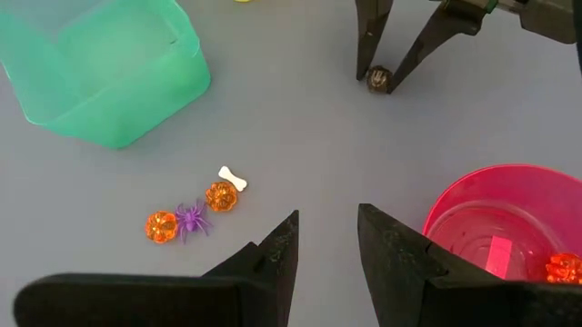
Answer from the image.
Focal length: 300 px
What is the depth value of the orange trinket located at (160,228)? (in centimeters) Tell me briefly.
Looking through the camera, the orange trinket located at (160,228) is about 21.9cm away.
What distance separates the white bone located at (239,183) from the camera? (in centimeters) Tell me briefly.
The white bone located at (239,183) appears at a camera distance of 23.1cm.
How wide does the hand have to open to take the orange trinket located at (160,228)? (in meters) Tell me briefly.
Edge to edge, the orange trinket located at (160,228) spans 0.024m.
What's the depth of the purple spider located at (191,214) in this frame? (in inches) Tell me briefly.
From the lens, the purple spider located at (191,214) is about 8.8in away.
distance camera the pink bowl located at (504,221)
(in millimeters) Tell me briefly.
The estimated depth of the pink bowl located at (504,221) from the camera is 201mm.
